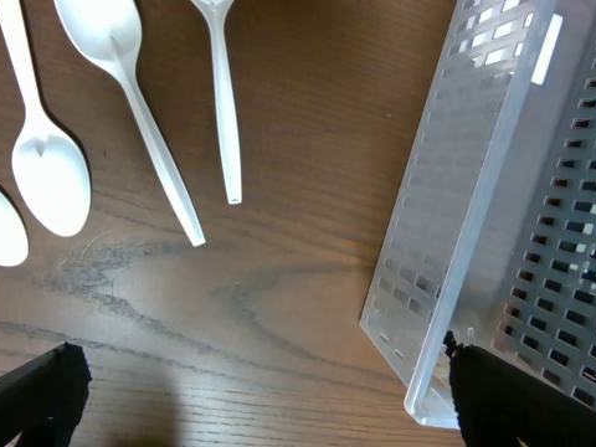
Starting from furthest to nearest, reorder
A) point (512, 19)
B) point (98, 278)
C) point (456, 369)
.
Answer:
point (98, 278)
point (512, 19)
point (456, 369)

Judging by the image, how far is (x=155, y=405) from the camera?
25.5cm

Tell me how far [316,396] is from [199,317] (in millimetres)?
105

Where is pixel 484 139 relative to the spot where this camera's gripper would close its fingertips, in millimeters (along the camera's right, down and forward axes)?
(96, -73, 100)

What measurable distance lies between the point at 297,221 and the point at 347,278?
54 millimetres

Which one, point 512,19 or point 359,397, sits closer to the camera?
point 512,19

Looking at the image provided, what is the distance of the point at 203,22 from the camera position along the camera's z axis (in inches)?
8.67

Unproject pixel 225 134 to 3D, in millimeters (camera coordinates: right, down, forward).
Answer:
(-43, -52, 233)

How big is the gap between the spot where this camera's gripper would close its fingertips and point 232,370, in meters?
0.185

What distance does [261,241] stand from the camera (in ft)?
0.832

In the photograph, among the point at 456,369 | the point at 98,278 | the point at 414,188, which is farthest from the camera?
the point at 414,188

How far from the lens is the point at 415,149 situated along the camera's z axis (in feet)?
0.878

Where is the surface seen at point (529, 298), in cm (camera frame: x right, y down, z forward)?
(16.0, 5.2, 29.2)

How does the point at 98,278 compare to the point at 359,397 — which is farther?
the point at 359,397

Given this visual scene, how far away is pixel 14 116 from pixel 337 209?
0.193 metres

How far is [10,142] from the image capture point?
8.00 inches

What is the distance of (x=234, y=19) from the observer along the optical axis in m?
0.225

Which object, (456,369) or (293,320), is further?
(293,320)

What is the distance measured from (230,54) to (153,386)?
21.1 cm

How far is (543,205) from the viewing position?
11.63 inches

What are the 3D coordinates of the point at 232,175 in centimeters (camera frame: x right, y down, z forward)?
(-3.9, -2.9, 23.9)

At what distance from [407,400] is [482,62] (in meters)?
0.175

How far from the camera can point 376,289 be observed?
0.273m

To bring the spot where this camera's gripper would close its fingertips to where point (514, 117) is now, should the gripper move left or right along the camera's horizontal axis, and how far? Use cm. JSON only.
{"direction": "right", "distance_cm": 10.5}

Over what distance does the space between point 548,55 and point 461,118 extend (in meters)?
0.115

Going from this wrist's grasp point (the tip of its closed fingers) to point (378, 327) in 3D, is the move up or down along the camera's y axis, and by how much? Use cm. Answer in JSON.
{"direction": "down", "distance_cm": 3.2}

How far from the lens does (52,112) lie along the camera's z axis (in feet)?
0.678
